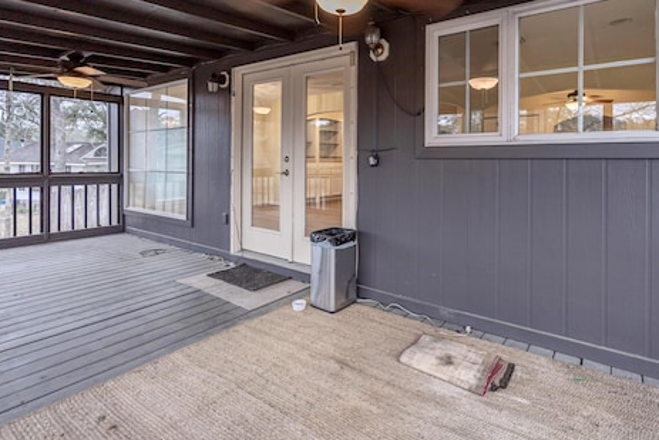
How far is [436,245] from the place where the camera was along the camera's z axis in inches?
118

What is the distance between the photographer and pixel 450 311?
115 inches

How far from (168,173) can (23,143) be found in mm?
2076

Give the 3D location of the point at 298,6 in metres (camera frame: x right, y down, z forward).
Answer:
(-0.23, -1.67, 2.95)

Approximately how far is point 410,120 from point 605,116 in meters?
1.37

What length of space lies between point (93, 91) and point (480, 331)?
6686 millimetres

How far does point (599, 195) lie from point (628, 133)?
0.40m

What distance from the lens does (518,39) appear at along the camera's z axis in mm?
2487

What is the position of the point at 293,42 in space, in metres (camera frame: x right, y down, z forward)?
(-0.34, -1.81, 3.87)

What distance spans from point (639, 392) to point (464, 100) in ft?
6.98

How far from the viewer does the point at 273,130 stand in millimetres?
4360

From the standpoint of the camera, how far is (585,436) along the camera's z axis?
65.6 inches

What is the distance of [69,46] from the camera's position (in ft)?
14.1

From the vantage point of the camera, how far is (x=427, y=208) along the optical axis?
3.03m

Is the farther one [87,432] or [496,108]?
[496,108]

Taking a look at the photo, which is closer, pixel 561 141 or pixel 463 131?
pixel 561 141

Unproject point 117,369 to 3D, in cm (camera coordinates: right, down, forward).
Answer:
(-120, 85, 243)

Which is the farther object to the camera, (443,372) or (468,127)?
(468,127)

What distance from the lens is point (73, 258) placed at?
5.14m

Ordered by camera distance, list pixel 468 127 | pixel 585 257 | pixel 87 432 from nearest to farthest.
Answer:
pixel 87 432 → pixel 585 257 → pixel 468 127

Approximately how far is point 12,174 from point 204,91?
305 cm

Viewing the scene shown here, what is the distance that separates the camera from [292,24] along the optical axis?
3.60 meters

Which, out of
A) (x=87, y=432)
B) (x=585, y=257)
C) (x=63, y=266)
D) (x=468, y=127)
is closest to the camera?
(x=87, y=432)
